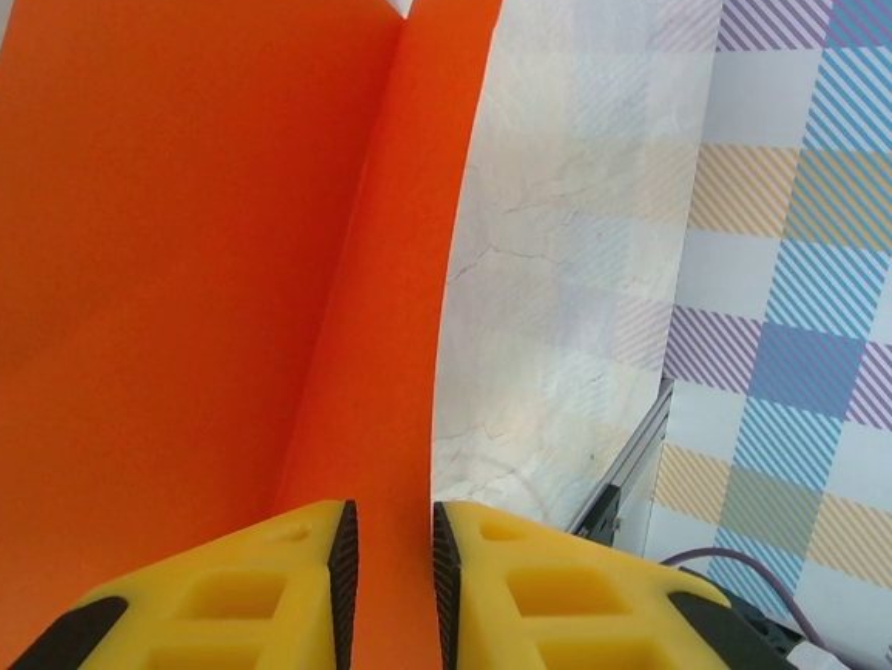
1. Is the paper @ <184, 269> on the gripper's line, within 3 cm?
No.
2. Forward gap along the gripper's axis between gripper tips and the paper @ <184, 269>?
5.6 cm.
